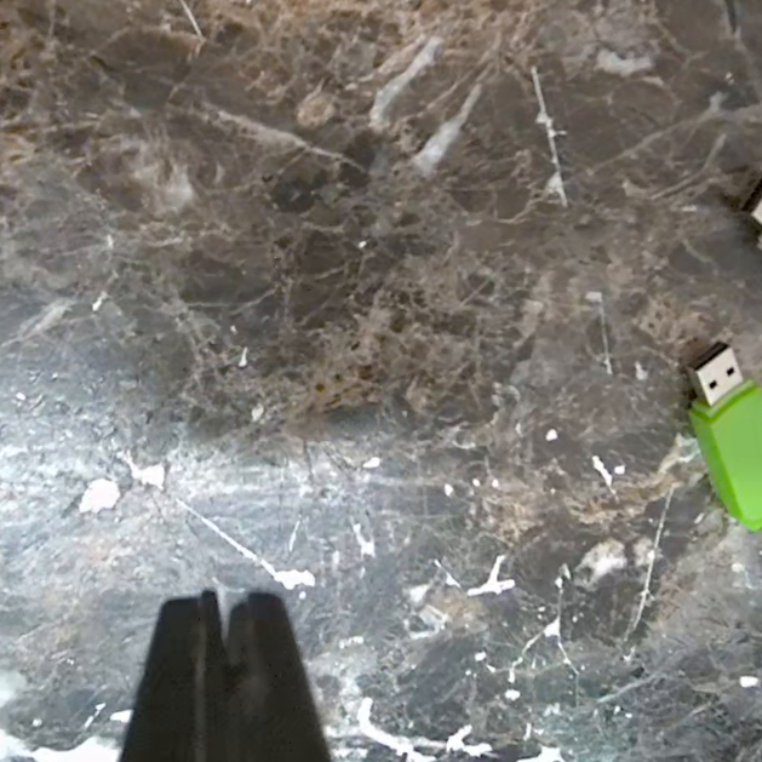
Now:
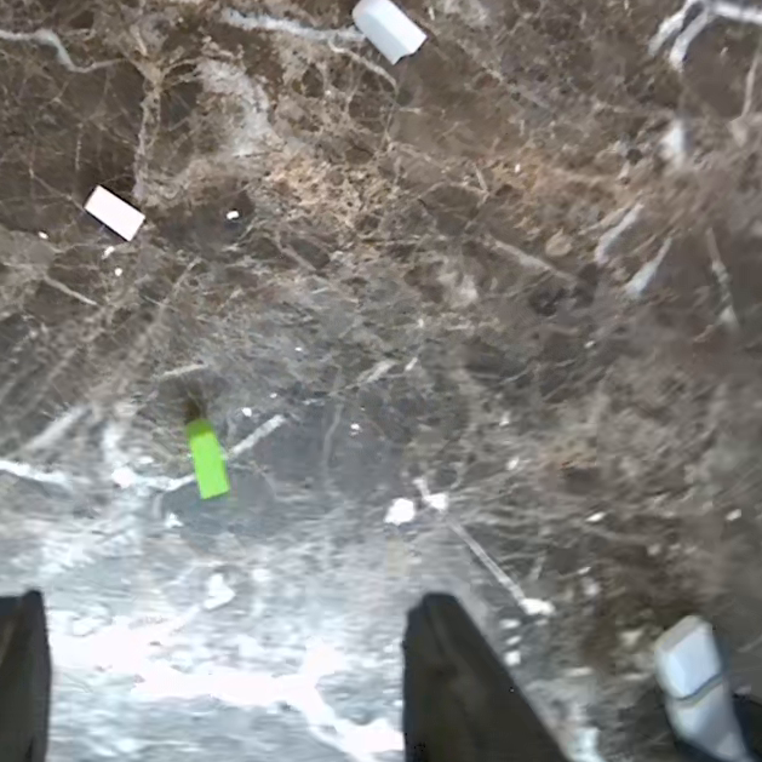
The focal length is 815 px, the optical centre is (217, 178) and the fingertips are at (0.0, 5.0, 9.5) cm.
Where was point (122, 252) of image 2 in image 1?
out of view
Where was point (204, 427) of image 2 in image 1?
out of view
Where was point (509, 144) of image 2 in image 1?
out of view
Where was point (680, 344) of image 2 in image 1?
[488, 230]
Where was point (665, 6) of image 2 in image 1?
out of view
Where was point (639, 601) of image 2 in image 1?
[428, 551]
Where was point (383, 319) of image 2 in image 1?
[49, 242]
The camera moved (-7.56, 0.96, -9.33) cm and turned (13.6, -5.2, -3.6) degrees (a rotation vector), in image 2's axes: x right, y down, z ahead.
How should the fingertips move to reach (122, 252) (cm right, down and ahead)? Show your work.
In image 1: out of view, so can't triangulate
Estimated depth ≈ 25.0 cm
Right of the camera ≈ -2.9 cm
Down from the camera ≈ 2.1 cm
Offset = (right, down, depth) - fingertips = (-2.9, 2.1, 25.0) - (0.0, 5.0, 9.5) = (-2.9, -2.9, 15.5) cm
Would closing now pinch that exact spot? no
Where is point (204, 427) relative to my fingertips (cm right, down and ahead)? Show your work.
In image 1: out of view, so can't triangulate
Estimated depth ≈ 24.1 cm
Right of the camera ≈ -0.4 cm
Down from the camera ≈ 6.9 cm
Offset = (right, down, depth) - fingertips = (-0.4, 6.9, 24.1) - (0.0, 5.0, 9.5) = (-0.4, 1.9, 14.6) cm
Would closing now pinch that exact spot? no
